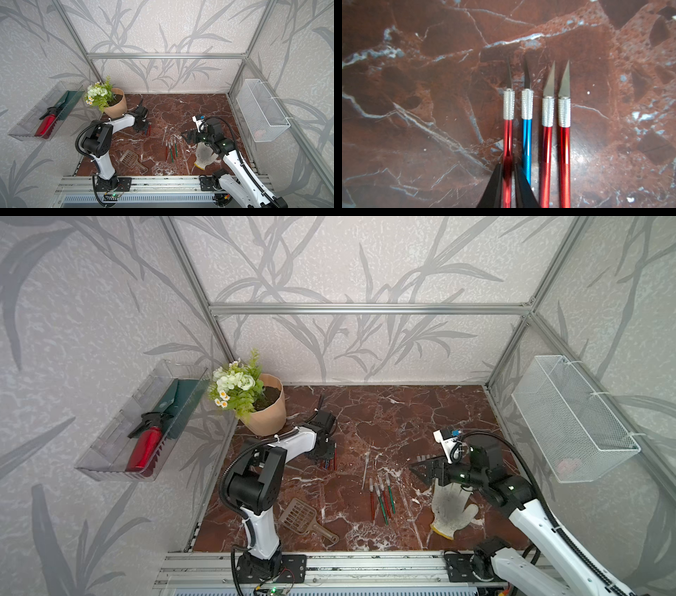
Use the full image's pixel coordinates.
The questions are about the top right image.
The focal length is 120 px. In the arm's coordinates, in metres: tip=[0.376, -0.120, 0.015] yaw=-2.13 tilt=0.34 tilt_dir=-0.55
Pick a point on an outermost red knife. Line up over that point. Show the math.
Outermost red knife: at (508, 136)
Spot straight below the gripper: (508, 169)
Gap right in the picture ≈ 0.000 m
Gap up in the picture ≈ 0.026 m
Picture right, in the arm's axes = (cos(yaw), sin(yaw)) = (cos(-2.13), sin(-2.13)) = (-0.531, -0.848)
Picture up, in the arm's axes = (-sin(yaw), cos(yaw)) = (0.848, -0.531)
Move = gap right × picture right + gap up × picture up = 0.000 × (-0.531, -0.848) + 0.026 × (0.848, -0.531) = (0.022, -0.014) m
Target = tip + move = (0.376, -0.120) + (0.022, -0.014) = (0.398, -0.134) m
Length of the move = √(0.022² + (-0.014)²) = 0.026 m
Already lined up (within 0.02 m)? 0.026 ≥ 0.02, so no
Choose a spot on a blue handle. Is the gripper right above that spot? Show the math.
Blue handle: at (527, 140)
Spot straight below the gripper: (508, 169)
Gap right in the picture ≈ 0.014 m
Gap up in the picture ≈ 0.024 m
Picture right, in the arm's axes = (cos(yaw), sin(yaw)) = (cos(-2.13), sin(-2.13)) = (-0.531, -0.848)
Picture up, in the arm's axes = (-sin(yaw), cos(yaw)) = (0.848, -0.531)
Move = gap right × picture right + gap up × picture up = 0.014 × (-0.531, -0.848) + 0.024 × (0.848, -0.531) = (0.013, -0.025) m
Target = tip + move = (0.376, -0.120) + (0.013, -0.025) = (0.389, -0.145) m
Length of the move = √(0.013² + (-0.025)²) = 0.028 m
Lined up (within 0.02 m)? 0.028 ≥ 0.02, so no
